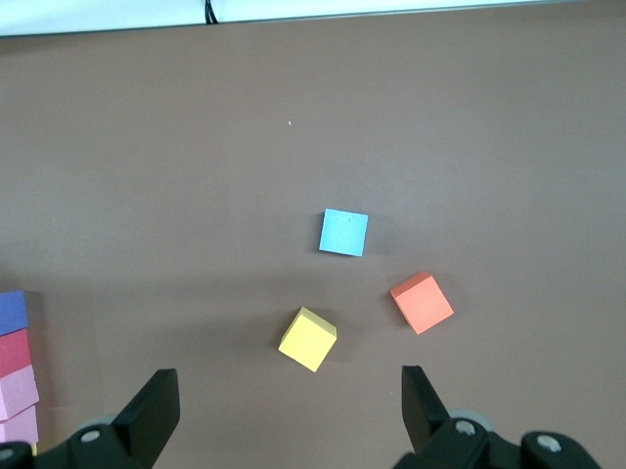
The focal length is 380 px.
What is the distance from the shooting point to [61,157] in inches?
23.57

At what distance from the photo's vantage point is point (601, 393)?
0.587 metres

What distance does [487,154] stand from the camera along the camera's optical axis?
58.5 centimetres

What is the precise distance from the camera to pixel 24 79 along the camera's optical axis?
23.58 inches

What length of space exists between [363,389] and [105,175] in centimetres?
53.1

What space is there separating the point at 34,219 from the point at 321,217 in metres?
0.459

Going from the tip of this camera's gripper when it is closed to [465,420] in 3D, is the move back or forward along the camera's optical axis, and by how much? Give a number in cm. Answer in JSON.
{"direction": "back", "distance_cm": 5.8}

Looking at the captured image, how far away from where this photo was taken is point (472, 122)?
1.916 feet

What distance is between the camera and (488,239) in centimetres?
58.7

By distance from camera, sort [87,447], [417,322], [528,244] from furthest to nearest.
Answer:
[528,244] → [417,322] → [87,447]

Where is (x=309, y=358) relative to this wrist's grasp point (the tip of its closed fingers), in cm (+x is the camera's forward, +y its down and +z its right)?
(37.1, 11.3, 0.2)

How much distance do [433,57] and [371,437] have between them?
605 millimetres

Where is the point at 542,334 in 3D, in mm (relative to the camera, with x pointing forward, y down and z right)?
(587, 155, 355)

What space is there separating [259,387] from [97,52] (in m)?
0.592

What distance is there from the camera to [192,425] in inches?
23.65

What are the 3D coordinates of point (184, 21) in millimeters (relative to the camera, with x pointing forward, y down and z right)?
(592, -340, -207)

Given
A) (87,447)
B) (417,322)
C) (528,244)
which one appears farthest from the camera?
(528,244)

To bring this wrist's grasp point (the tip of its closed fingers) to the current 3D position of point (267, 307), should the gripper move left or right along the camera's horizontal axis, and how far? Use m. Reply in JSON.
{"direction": "left", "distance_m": 0.064}

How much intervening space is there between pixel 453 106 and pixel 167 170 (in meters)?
0.457

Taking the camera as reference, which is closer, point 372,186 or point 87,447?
point 87,447

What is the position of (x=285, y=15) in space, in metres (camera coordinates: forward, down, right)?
(0.586, -0.345, -0.047)

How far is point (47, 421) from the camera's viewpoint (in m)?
0.606

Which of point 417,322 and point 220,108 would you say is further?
point 220,108

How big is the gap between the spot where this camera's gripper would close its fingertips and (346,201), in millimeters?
445

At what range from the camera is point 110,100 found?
0.596 meters

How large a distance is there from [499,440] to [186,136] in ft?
1.937
